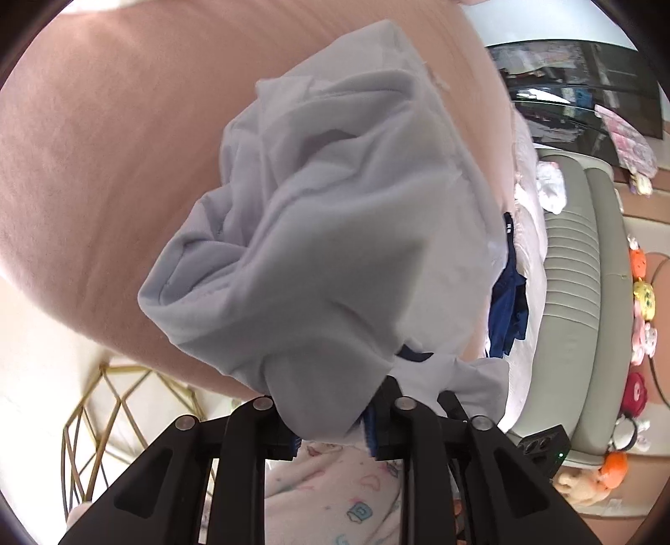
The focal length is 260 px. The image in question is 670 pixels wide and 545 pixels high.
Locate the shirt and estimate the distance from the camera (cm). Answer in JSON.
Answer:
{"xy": [335, 235], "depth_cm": 7.2}

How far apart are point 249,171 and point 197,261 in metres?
0.046

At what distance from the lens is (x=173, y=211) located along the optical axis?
0.316 ft

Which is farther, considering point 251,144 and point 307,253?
point 251,144

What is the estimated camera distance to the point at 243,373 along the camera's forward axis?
0.291ft

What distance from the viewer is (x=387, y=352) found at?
0.296 feet

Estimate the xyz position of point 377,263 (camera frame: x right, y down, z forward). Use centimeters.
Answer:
(1.4, -0.7, 7.9)

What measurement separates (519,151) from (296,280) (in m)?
1.057

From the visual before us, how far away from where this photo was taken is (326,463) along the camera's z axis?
0.220 meters

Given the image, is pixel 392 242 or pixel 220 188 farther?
pixel 220 188

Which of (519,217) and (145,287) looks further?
(519,217)

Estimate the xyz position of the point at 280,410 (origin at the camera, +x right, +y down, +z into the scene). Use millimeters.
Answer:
(-18, 44, 84)

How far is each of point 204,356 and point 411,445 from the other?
0.077m

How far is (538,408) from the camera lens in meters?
0.595

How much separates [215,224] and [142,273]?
0.040 metres

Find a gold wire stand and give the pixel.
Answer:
(109, 419)

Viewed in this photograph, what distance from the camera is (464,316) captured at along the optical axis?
11.33 inches

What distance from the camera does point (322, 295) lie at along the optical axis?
0.263ft

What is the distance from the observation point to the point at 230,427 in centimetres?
6.7
